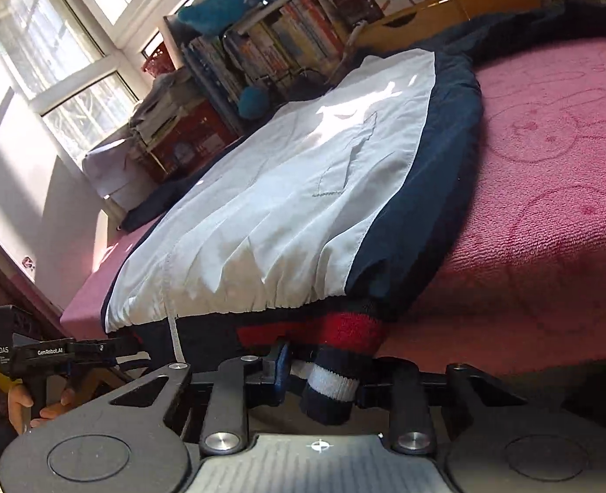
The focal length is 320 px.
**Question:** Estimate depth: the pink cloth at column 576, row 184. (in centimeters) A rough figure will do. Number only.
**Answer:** 11

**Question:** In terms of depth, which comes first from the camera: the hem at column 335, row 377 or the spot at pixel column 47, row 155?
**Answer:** hem at column 335, row 377

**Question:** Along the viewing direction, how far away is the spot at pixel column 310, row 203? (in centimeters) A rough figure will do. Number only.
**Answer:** 18

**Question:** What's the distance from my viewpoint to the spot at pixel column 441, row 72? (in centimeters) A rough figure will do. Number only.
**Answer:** 27

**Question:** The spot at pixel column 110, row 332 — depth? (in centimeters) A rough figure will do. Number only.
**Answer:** 32

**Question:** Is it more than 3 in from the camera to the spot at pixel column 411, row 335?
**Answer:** Yes.

